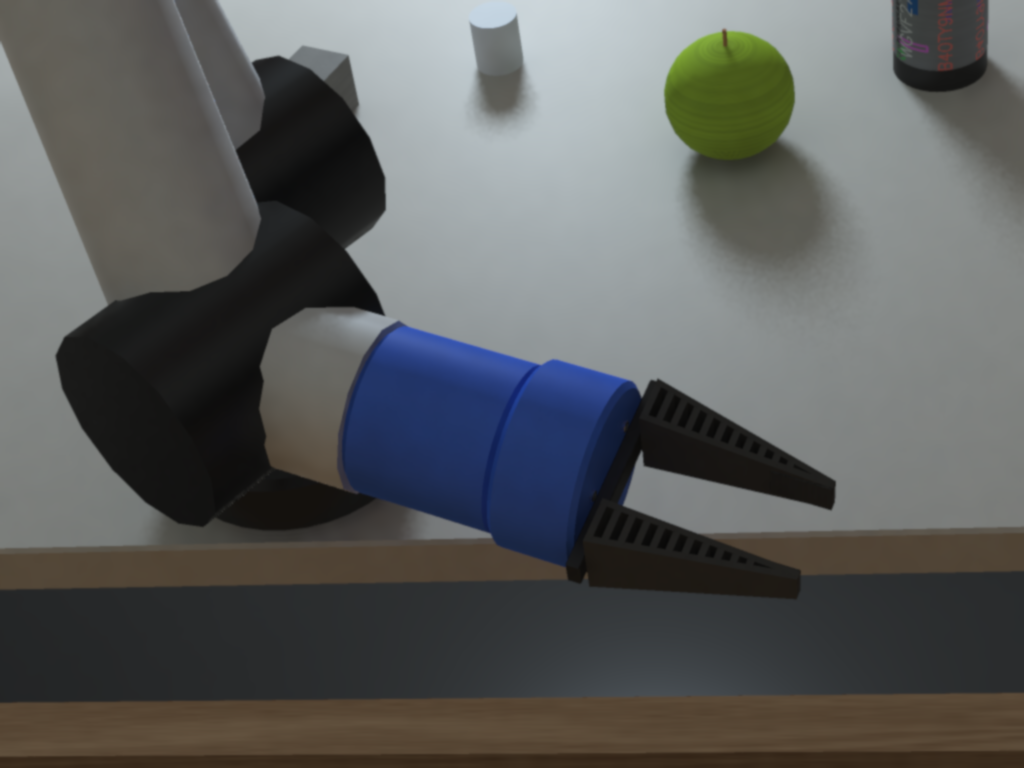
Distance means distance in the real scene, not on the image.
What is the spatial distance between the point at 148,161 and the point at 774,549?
1.158ft

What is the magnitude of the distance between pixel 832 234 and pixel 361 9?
1.274 feet

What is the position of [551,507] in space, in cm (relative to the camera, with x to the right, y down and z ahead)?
(1.5, 4.7, 84.2)

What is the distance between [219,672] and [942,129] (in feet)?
3.087

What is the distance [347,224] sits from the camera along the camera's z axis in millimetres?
1012

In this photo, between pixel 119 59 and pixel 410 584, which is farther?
pixel 410 584

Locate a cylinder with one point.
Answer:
(496, 38)

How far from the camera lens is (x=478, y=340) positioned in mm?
1165

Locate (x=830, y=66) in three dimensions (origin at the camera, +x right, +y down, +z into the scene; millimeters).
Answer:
(188, -188, 1307)

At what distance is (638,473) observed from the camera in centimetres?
107.6

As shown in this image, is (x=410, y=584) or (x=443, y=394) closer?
(x=443, y=394)

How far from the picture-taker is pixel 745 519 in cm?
104.4

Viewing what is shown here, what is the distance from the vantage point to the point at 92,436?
934mm

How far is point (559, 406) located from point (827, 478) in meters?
0.108

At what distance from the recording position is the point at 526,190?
125.6 centimetres

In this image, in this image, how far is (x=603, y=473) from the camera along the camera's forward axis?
862 millimetres

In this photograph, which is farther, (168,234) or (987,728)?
(168,234)

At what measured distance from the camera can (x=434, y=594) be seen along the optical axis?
6.477 feet
